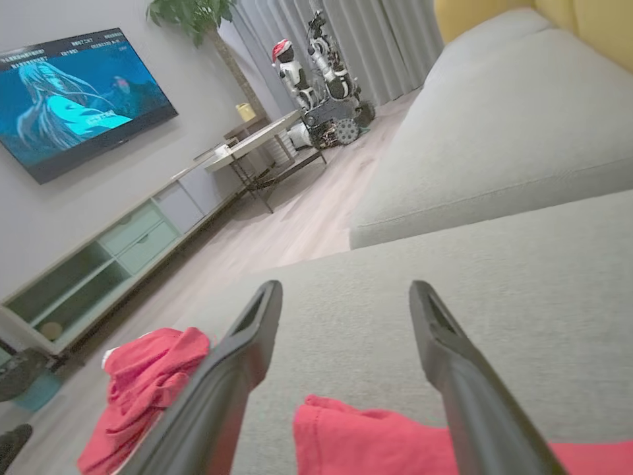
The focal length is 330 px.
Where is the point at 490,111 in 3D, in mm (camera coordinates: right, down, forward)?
(371, -268, 687)

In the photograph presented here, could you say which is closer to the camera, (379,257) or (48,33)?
(379,257)

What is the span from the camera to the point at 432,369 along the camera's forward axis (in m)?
0.08

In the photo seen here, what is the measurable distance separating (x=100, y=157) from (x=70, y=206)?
1.394ft

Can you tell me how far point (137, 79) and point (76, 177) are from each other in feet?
3.08

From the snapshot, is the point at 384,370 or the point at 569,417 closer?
the point at 569,417

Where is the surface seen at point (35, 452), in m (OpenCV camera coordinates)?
(-1.193, 0.906, 1.339)

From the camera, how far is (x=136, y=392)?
388mm

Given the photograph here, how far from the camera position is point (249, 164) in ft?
10.35

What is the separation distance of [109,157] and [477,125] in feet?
8.44

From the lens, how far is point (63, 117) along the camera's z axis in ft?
7.36

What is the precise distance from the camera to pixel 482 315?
25.8cm

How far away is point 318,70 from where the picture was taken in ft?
9.46

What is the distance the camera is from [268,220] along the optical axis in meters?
2.22

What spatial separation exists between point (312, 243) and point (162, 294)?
1.16 meters

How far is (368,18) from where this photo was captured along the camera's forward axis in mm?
3225

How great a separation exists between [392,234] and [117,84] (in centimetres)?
275.7

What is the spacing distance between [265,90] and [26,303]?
302.6 centimetres

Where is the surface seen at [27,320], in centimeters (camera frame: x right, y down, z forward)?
(-158.0, 45.4, 182.2)

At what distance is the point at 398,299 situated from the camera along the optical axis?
33.2 centimetres

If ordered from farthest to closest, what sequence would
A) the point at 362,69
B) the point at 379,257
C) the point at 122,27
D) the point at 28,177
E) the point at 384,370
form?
1. the point at 362,69
2. the point at 122,27
3. the point at 28,177
4. the point at 379,257
5. the point at 384,370

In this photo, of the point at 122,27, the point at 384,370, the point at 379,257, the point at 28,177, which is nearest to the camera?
the point at 384,370
